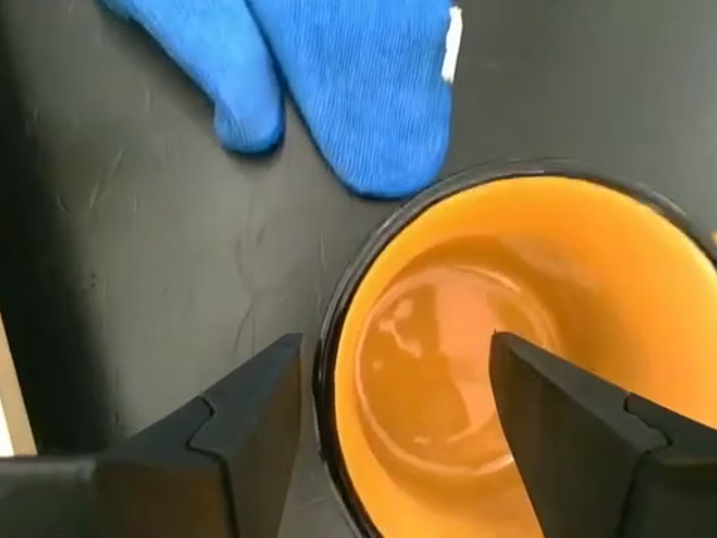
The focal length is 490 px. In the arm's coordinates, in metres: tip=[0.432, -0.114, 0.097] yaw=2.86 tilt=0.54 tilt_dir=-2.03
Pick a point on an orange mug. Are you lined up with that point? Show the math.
Orange mug: at (539, 251)
Spot straight below the gripper: (364, 360)
Gap right in the image ≈ 0.053 m
Gap up in the image ≈ 0.034 m
Image right, in the arm's axes = (cos(yaw), sin(yaw)) = (cos(2.86), sin(2.86)) = (-0.961, 0.278)
Image up, in the arm's axes = (-sin(yaw), cos(yaw)) = (-0.278, -0.961)
Move = gap right × image right + gap up × image up = 0.053 × (-0.961, 0.278) + 0.034 × (-0.278, -0.961) = (-0.060, -0.018) m
Target = tip + move = (0.432, -0.114) + (-0.060, -0.018) = (0.372, -0.132) m
Distance to move = √((-0.060)² + (-0.018)²) = 0.063 m
Lined up (within 0.02 m)? 0.063 ≥ 0.02, so no
